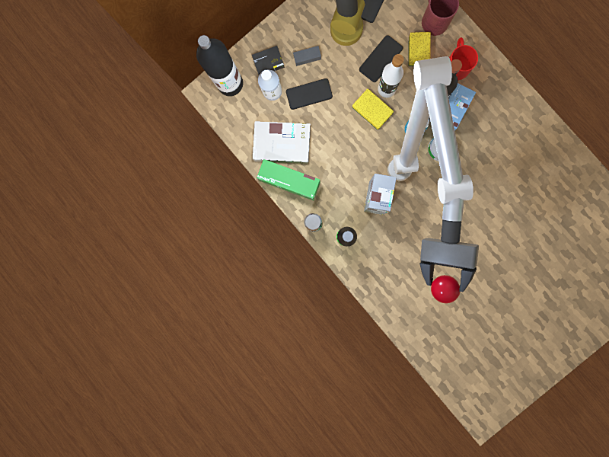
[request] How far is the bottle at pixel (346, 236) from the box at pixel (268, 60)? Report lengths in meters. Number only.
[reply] 0.65
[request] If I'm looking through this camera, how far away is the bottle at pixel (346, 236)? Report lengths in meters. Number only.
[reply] 1.24
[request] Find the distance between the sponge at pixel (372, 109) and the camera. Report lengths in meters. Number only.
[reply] 1.40
